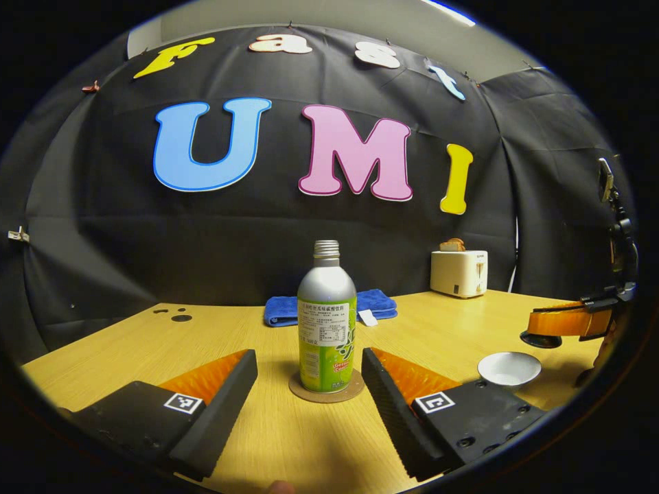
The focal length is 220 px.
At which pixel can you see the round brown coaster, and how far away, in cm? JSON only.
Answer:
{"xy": [327, 398], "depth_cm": 20.2}

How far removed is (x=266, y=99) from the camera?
480 millimetres

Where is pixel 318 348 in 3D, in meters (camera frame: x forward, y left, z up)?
(0.205, 0.009, -0.119)

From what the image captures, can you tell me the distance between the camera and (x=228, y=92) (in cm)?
45.3

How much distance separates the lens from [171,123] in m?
0.411

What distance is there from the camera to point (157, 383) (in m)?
0.168

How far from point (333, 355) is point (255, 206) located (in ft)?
1.456

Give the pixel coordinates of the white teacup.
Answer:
(509, 368)

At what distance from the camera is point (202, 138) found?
442 mm

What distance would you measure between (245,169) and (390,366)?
0.537 metres

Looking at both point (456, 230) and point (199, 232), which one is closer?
point (199, 232)

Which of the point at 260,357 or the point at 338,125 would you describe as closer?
the point at 260,357

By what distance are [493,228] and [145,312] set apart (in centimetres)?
124.3

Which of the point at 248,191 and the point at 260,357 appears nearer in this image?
the point at 260,357

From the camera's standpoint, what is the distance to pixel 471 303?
1.732 ft

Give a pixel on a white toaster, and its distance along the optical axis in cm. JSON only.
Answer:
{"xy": [458, 272], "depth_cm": 59.8}

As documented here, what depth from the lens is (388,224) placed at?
0.633 meters

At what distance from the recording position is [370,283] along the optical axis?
2.106ft

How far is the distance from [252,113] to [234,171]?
207mm

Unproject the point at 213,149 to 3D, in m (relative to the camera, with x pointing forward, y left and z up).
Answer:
(0.454, 0.291, 0.289)
